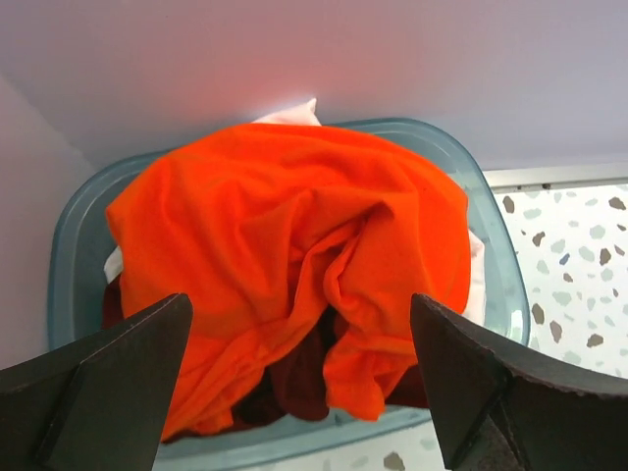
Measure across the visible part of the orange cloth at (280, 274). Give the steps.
Real span ≈ 25.0 cm
Edge pixels: (120, 289), (469, 257)
Span in the image = sqrt((469 - 120)^2 + (289 - 257)^2) = 350 px
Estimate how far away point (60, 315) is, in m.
0.273
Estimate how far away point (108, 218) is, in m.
0.260
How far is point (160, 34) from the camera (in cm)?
22.7
